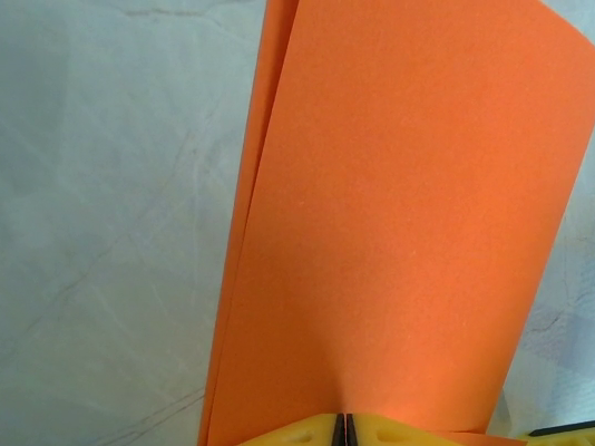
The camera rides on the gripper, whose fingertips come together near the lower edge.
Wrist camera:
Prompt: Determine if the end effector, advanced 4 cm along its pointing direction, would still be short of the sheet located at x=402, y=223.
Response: No

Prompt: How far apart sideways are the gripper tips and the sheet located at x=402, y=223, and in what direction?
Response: 0.012 m right

